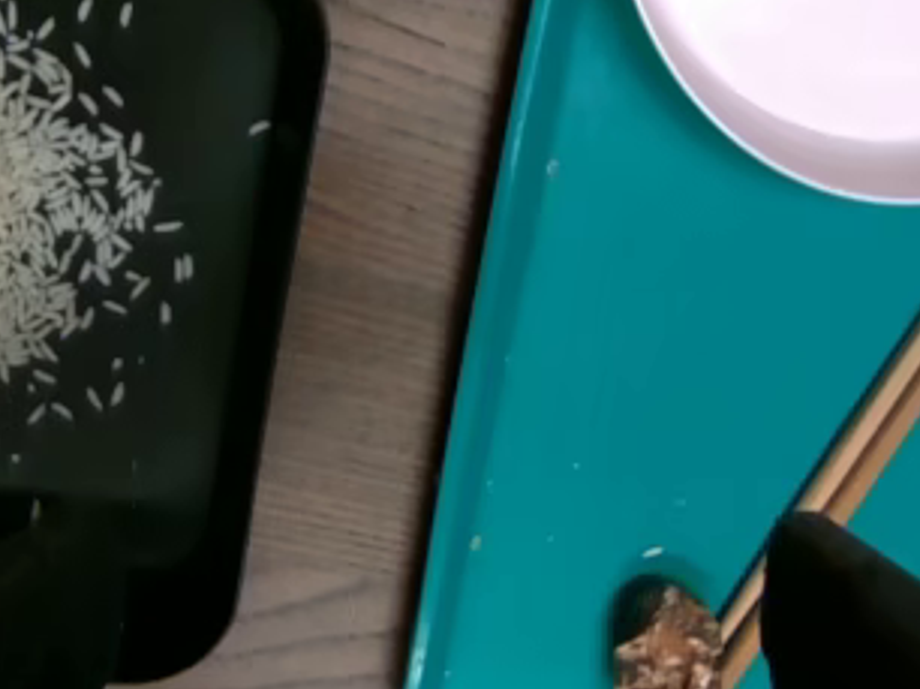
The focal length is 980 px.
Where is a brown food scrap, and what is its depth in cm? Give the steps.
Location: (668, 657)
Edge pixels: (617, 664), (717, 664)
Apparent size = 717 - 617 = 100 px
True size ≈ 3.0 cm
Depth = focal length × true size / apparent size = 980 × 3.0 / 100 = 29.4 cm
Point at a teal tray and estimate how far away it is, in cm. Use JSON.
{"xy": [702, 296], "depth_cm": 29.2}
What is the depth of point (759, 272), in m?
0.293
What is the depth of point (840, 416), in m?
0.307
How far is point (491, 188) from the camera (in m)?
0.277
